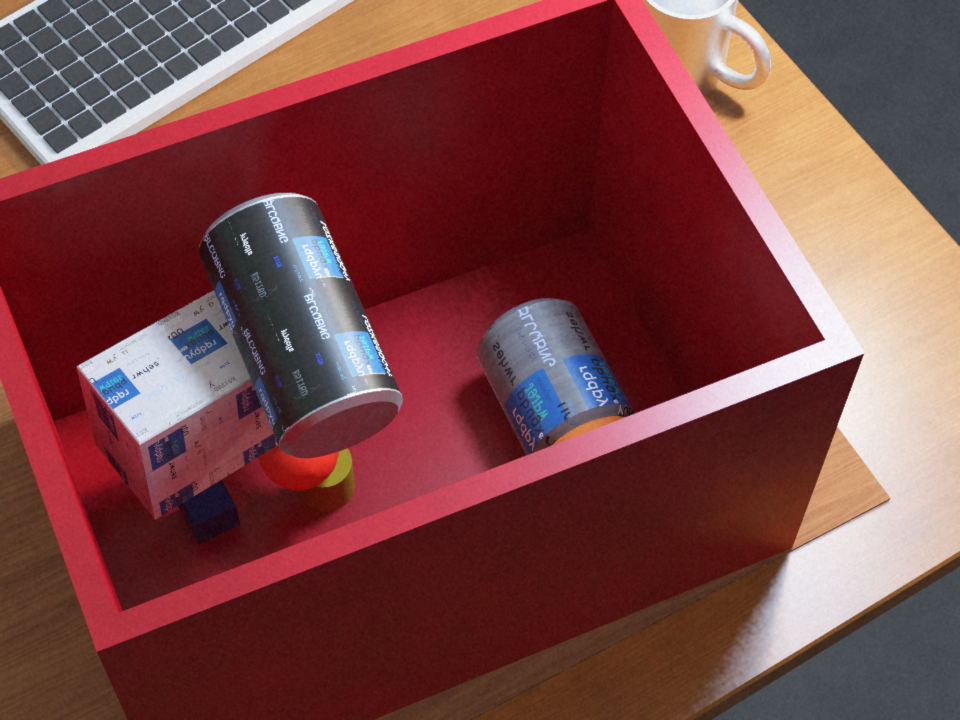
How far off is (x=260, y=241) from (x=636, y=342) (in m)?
0.30

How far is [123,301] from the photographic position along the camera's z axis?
1.03 metres

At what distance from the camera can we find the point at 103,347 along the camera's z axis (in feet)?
3.47

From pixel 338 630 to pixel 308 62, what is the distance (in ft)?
1.61

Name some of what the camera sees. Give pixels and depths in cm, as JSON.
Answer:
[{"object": "jar", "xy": [549, 374], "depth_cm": 104.5}, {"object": "box", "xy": [175, 406], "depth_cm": 93.0}]

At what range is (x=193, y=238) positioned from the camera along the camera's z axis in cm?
100.9

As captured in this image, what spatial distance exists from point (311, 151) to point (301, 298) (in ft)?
0.38

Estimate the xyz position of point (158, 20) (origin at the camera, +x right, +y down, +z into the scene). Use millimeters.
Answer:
(-217, -229, 1246)

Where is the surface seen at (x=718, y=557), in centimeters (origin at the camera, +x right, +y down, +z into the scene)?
(13.3, 11.0, 102.8)

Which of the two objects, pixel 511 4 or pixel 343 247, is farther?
pixel 511 4

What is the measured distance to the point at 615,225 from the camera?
112.2cm

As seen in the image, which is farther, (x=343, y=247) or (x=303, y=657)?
(x=343, y=247)

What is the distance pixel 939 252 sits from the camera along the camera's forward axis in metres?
1.18

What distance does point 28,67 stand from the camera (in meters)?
1.22

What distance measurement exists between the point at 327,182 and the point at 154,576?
24.5 centimetres

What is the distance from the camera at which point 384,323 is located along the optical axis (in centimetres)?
113.8

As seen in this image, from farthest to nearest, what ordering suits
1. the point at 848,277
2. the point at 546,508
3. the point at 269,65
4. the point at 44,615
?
the point at 269,65 → the point at 848,277 → the point at 44,615 → the point at 546,508

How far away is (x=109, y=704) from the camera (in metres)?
1.01
